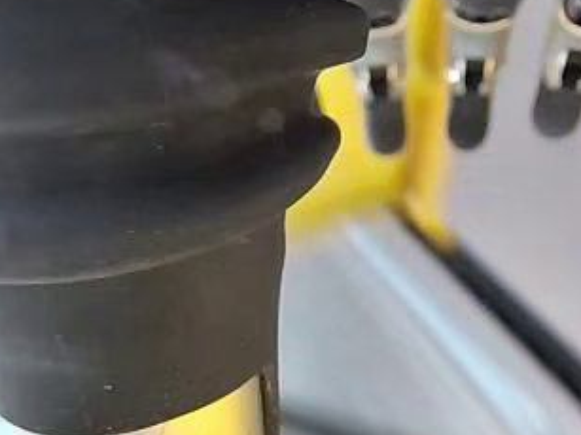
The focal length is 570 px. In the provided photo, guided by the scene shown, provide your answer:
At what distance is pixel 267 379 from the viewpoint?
3.52 inches

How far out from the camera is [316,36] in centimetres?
6.1

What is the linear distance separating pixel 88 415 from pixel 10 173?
33 millimetres

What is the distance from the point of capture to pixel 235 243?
0.072 metres

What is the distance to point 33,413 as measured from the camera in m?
0.077

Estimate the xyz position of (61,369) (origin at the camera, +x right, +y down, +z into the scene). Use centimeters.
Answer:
(-2.6, 1.8, 7.3)

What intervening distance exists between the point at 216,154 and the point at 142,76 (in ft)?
0.043

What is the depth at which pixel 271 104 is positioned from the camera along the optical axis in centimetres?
6.6

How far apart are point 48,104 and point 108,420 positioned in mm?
43

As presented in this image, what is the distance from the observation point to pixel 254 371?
3.32 inches

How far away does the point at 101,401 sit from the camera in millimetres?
76

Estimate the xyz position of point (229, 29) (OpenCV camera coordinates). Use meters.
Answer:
(-0.005, -0.018, 0.055)

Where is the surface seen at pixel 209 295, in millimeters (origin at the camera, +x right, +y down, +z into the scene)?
(-10, 10, 73)

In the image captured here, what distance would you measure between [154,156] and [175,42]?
13mm

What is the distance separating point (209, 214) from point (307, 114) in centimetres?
1.9

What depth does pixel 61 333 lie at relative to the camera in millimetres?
70

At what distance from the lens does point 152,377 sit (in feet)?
0.248

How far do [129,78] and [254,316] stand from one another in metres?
0.038

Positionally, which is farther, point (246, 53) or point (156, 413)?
point (156, 413)
